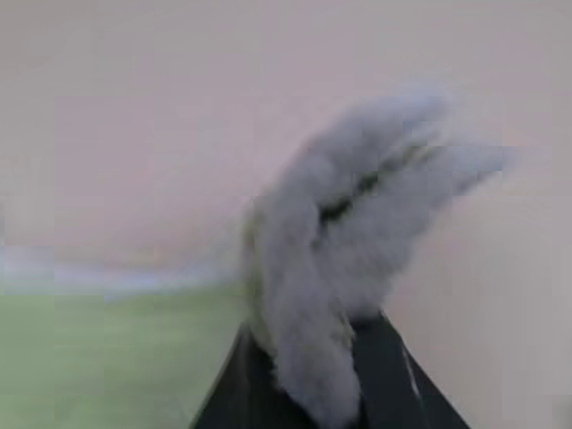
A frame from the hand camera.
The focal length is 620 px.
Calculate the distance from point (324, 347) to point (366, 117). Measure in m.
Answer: 0.034
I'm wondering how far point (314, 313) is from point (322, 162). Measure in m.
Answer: 0.021
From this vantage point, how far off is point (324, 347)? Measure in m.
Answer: 0.066
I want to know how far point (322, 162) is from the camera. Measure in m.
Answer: 0.080
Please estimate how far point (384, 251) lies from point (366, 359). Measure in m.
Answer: 0.017
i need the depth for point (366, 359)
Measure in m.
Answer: 0.067
